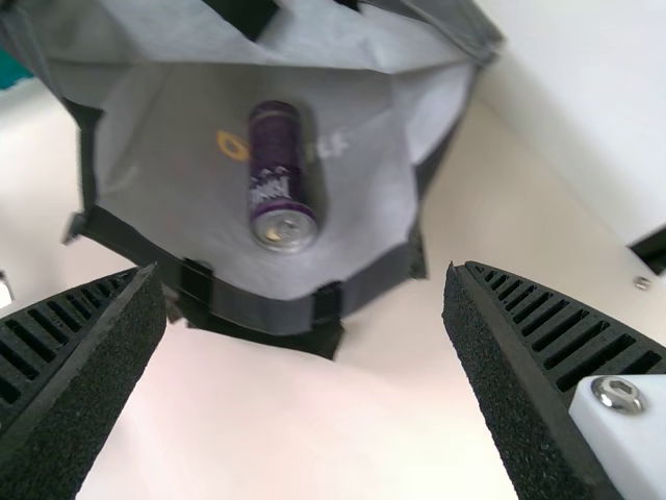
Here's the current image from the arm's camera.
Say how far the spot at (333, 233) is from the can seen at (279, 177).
approx. 0.066 m
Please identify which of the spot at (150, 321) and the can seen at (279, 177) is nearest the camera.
the spot at (150, 321)
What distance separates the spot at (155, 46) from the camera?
approx. 0.231 m
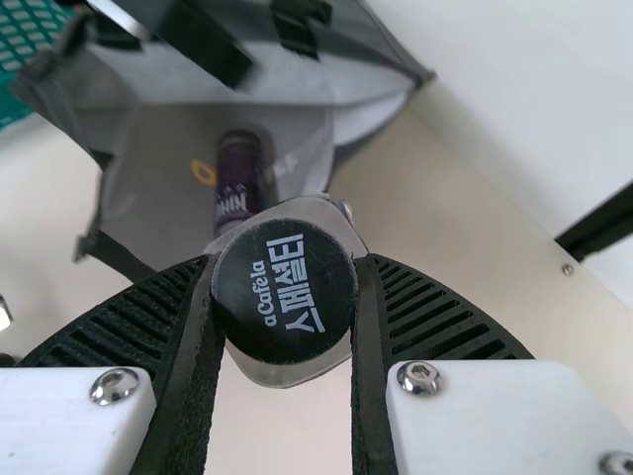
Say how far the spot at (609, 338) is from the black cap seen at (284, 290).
approx. 0.476 m
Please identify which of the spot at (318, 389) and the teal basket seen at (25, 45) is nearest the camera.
the spot at (318, 389)
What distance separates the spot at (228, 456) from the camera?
approx. 0.371 m
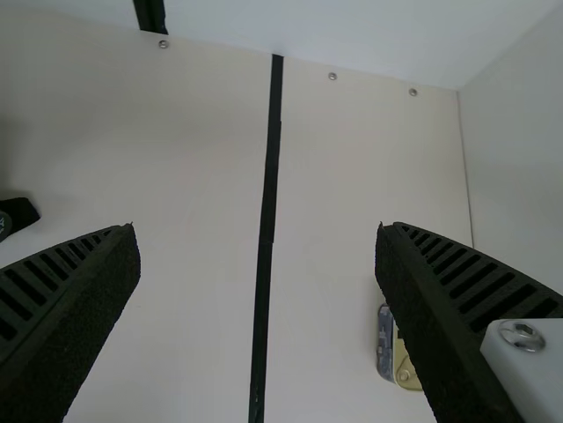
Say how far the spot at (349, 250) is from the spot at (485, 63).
approx. 0.360 m
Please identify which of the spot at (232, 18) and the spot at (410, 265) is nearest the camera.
the spot at (410, 265)
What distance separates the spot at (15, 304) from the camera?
approx. 0.074 m
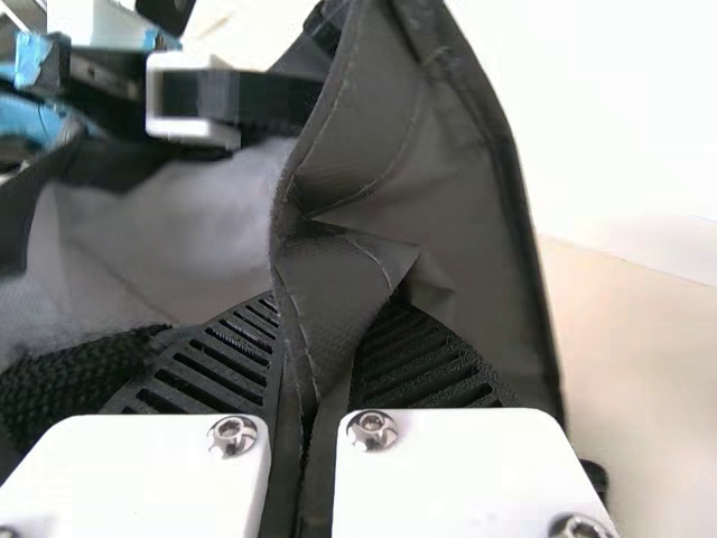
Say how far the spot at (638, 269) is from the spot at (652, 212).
approx. 0.074 m
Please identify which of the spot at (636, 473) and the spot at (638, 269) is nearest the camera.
the spot at (636, 473)
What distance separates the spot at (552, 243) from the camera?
approx. 0.509 m
